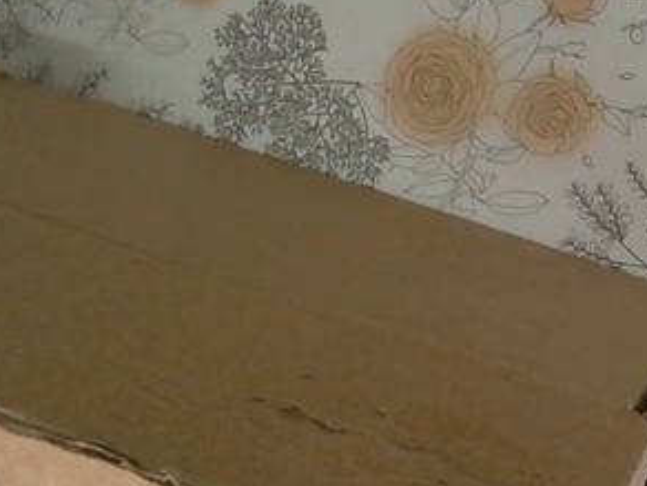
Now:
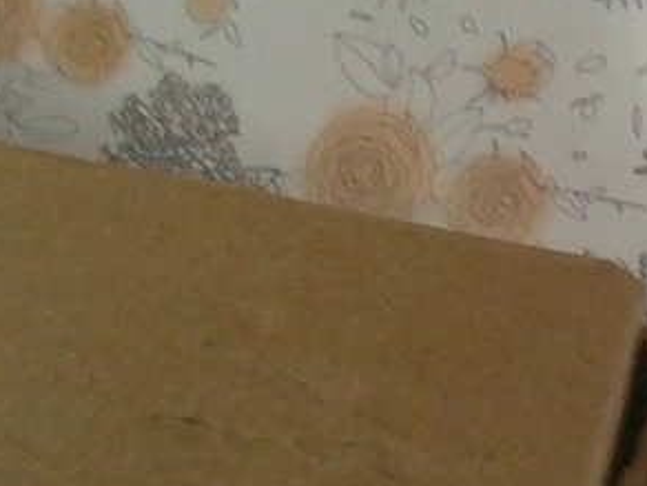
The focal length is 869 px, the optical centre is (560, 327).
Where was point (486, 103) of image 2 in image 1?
[545, 26]
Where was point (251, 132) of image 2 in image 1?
[336, 48]
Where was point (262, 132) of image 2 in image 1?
[346, 48]
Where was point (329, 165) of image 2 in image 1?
[403, 80]
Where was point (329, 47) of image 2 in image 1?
out of view
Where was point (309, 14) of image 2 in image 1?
out of view
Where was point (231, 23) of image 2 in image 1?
out of view
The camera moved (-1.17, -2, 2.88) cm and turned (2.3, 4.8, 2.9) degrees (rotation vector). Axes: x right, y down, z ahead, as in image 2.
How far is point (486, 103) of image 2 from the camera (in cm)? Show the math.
Match in image 1: (545, 26)
Lens distortion: small
Corrected for the turn = (545, 26) rotated by (-2.3, -4.8, -2.9) degrees = (458, 66)
Parallax in y = 66 - 103 = -37 px
Pixels from centre = 66 - 327 = -261 px
Depth = (focal length · move down - pixels from centre · move ahead) / parallax = (869 · (-2) - (-261) · 2.88) / (-37) = (-1738 - (-751.68)) / (-37) = -986.32 / (-37) = 26.7 cm
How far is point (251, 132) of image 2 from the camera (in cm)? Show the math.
Match in image 1: (336, 48)
Lens distortion: small
Corrected for the turn = (336, 48) rotated by (-2.3, -4.8, -2.9) degrees = (246, 93)
Parallax in y = 93 - 132 = -39 px
Pixels from centre = 93 - 327 = -234 px
Depth = (focal length · move down - pixels from centre · move ahead) / parallax = (869 · (-2) - (-234) · 2.88) / (-39) = (-1738 - (-673.92)) / (-39) = -1064.08 / (-39) = 27.3 cm
